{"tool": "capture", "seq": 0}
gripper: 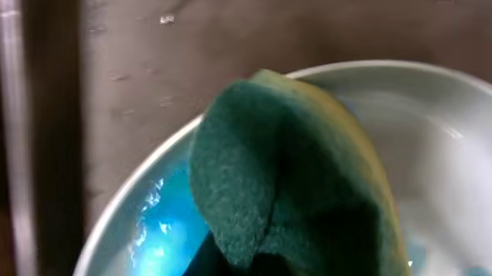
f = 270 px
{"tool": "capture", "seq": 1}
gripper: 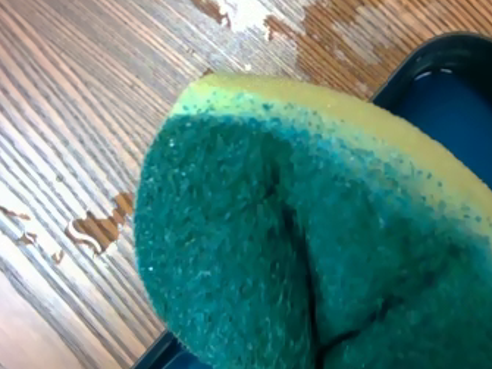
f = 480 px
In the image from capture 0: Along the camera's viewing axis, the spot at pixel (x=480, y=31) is 0.104 metres out.
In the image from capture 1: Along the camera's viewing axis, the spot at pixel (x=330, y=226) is 0.067 metres out.
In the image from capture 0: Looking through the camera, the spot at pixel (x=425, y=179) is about 0.108 metres away.
